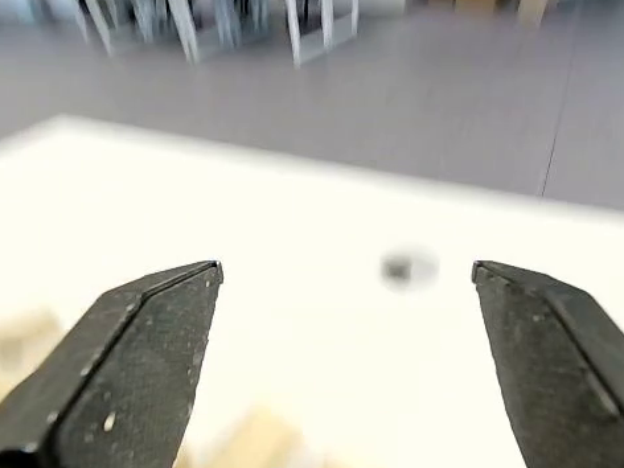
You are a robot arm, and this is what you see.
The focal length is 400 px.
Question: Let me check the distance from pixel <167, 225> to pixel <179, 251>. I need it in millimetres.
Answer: 56 mm

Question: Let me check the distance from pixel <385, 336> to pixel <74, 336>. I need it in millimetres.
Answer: 267 mm

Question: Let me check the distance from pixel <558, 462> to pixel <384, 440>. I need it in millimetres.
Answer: 205 mm

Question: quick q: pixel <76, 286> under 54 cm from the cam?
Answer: Yes

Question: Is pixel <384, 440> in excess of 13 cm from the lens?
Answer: Yes

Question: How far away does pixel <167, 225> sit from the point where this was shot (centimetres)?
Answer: 47 cm

